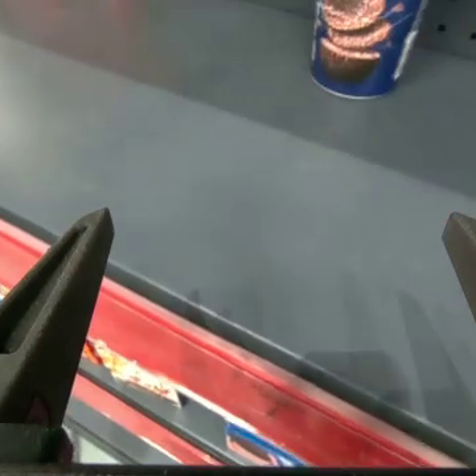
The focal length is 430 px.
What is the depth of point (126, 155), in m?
0.29
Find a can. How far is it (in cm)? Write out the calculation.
Pixel: (365, 28)
Opposite edges: (312, 48), (410, 48)
Size in pixels = 410 - 312 = 98 px
Real size ~ 7.0 cm
Distance from the camera = focal length * real size / size in pixels = 430 * 7.0 / 98 = 30.7 cm
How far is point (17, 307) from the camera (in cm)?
8.7
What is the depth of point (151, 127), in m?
0.30
